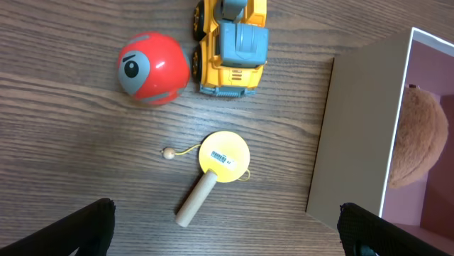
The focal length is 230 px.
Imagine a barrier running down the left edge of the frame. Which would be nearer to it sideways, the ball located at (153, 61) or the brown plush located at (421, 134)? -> The ball.
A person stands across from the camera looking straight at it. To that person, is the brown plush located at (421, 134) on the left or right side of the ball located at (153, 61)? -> Left.
